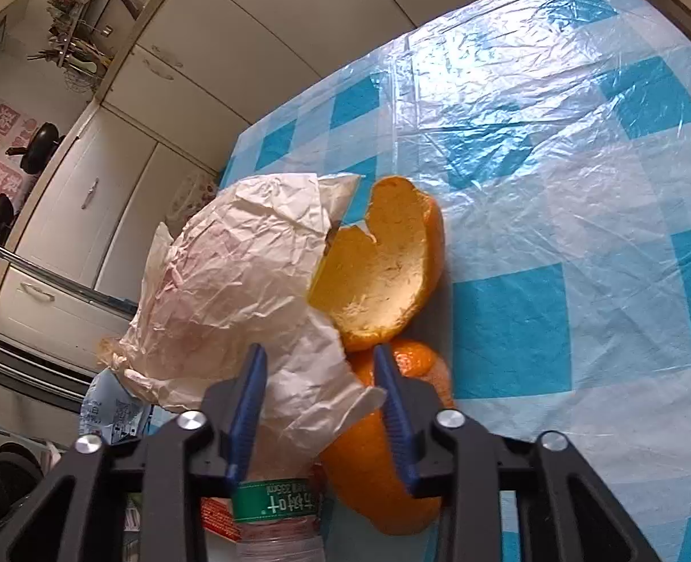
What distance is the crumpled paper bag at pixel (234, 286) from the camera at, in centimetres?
13.1
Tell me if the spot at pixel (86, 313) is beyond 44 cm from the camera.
yes
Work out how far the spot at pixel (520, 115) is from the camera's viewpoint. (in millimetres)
174
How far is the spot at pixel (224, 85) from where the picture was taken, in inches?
42.3
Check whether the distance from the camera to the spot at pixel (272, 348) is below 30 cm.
yes
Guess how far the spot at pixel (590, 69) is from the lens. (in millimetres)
147
